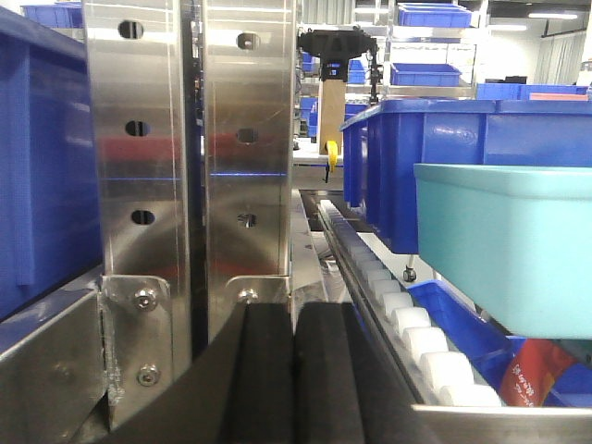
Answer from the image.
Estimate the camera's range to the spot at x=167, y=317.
About 26.9 centimeters from the camera.

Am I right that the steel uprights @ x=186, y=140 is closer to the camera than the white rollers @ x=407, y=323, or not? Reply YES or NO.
YES.

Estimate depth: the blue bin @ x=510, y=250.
Approximately 29.3 centimeters.

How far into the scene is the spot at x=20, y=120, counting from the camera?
I'd say 24.7 centimeters.

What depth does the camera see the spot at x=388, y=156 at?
Looks like 52.7 centimeters.

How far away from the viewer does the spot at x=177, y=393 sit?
The camera is 8.0 centimeters from the spot at x=177, y=393.

